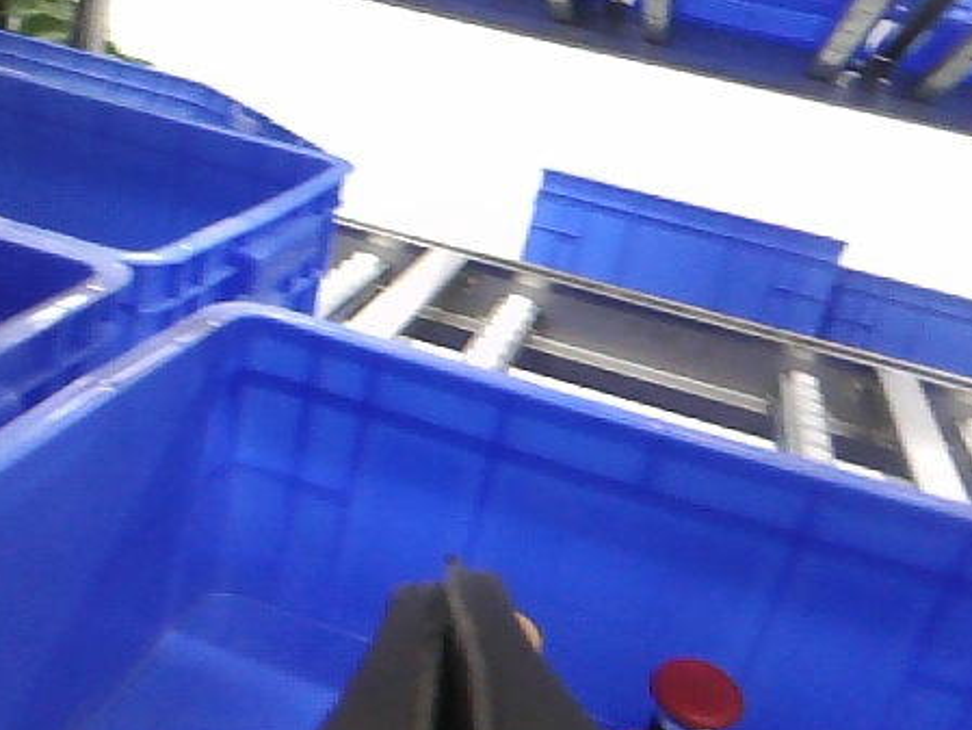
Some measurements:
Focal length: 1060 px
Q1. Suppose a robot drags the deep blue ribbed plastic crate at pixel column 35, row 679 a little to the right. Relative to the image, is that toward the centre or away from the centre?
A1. toward the centre

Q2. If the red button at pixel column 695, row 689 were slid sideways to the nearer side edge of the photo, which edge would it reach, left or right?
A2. right

